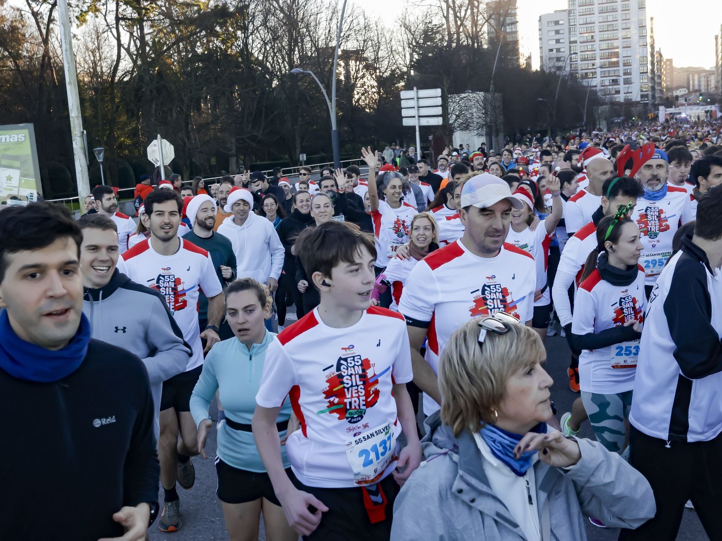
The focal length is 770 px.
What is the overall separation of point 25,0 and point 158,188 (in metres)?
34.8

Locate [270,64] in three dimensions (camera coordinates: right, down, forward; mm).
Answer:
(-5530, -12597, 46845)

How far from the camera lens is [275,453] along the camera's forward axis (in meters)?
3.17

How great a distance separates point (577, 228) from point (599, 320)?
3859mm

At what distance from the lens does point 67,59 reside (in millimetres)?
18721

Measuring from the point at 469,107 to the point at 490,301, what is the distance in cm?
3990

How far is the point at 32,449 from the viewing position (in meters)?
2.17

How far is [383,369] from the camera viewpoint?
321cm

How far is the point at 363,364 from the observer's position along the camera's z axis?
3.14m

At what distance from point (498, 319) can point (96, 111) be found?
131 feet

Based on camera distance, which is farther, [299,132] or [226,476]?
[299,132]

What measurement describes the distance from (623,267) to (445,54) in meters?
42.1

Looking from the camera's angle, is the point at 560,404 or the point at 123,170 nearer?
the point at 560,404

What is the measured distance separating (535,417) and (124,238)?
8.44m

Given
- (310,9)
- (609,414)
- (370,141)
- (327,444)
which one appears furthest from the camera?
(370,141)

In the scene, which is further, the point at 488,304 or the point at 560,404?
the point at 560,404

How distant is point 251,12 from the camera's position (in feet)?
146

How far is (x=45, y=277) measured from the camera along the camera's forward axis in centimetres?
224

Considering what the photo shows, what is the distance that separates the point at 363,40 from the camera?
52.2m

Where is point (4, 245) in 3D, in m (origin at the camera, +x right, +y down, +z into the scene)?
(-1.03, -0.07, 2.22)

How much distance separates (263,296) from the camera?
14.4ft

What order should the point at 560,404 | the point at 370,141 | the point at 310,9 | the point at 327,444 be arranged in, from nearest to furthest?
the point at 327,444, the point at 560,404, the point at 310,9, the point at 370,141

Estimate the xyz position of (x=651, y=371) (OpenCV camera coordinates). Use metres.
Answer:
(1.36, 0.47, 3.57)
